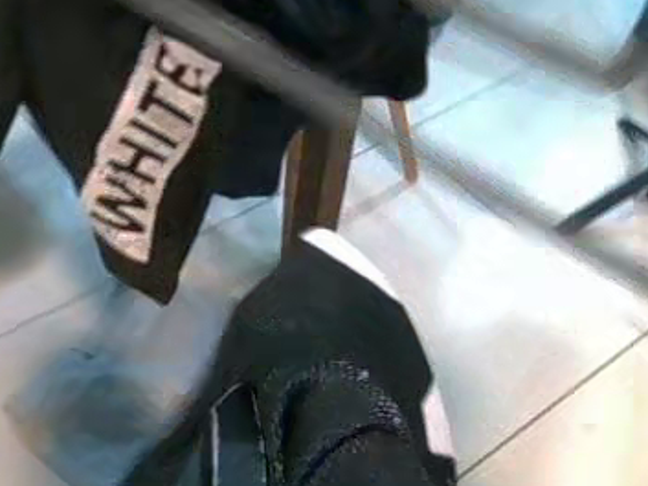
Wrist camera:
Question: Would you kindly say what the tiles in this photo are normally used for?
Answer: Covering a floor

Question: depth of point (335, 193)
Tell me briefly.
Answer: Looking through the camera, point (335, 193) is about 766 millimeters away.

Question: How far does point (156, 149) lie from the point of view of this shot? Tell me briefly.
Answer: The depth of point (156, 149) is 487 millimeters.

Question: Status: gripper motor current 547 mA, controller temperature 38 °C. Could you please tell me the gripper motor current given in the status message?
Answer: The gripper motor current is 547 mA.

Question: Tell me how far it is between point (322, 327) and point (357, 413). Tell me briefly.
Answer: In the real scene, point (322, 327) and point (357, 413) are separated by 32 millimeters, point to point.

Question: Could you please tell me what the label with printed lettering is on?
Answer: The label is on a piece of black fabric.

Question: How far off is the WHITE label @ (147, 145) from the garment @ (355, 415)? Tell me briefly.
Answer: A straight line from the garment @ (355, 415) to the WHITE label @ (147, 145) would be 422 millimeters long.

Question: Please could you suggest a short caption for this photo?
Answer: Black fabric with a WHITE label above a tiled floor

